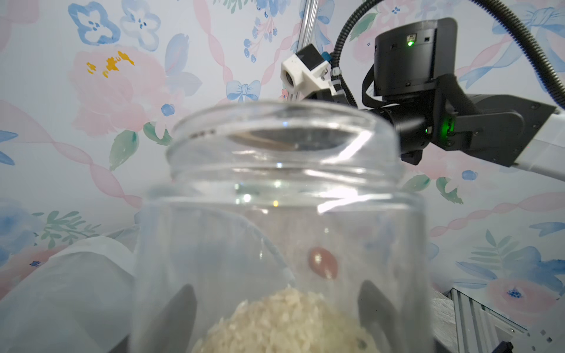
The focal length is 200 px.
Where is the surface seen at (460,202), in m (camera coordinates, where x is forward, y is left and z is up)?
(0.559, -0.518, -0.061)

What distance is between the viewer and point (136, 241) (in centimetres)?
22.3

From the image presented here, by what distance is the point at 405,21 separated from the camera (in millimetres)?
543

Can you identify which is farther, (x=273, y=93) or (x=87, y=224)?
(x=273, y=93)

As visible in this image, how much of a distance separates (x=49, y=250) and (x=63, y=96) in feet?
0.934

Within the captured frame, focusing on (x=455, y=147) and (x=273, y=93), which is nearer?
(x=455, y=147)

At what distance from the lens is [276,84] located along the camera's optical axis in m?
0.714

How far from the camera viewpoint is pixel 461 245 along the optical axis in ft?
1.908

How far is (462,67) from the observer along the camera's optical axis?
495 mm

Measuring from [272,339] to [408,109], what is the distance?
0.775 ft

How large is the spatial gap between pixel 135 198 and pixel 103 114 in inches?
7.55

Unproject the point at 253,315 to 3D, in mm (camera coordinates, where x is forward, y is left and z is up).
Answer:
(171, 22, -110)

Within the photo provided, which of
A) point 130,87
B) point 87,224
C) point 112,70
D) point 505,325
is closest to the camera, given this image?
point 112,70

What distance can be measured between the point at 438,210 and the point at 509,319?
33.5cm

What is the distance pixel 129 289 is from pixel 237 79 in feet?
1.756

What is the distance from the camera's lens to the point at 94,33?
33.0 centimetres

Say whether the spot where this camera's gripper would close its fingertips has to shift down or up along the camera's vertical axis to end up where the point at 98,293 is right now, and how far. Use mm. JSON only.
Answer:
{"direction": "down", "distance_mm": 48}

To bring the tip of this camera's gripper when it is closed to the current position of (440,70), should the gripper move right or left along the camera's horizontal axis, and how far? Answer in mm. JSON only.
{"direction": "right", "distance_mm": 157}

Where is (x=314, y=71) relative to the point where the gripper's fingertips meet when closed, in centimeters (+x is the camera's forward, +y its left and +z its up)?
(10.7, -3.6, 15.5)

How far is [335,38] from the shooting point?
661 millimetres

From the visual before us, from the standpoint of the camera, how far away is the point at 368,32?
0.600 m

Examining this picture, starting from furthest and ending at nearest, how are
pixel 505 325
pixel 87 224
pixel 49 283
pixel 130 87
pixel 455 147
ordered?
pixel 505 325 → pixel 87 224 → pixel 130 87 → pixel 455 147 → pixel 49 283

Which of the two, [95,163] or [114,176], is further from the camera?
[114,176]

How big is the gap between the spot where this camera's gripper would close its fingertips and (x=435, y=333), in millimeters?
619

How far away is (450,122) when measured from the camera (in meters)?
0.194

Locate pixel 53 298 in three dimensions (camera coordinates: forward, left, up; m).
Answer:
(0.152, 0.174, -0.085)

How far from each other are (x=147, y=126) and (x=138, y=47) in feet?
0.476
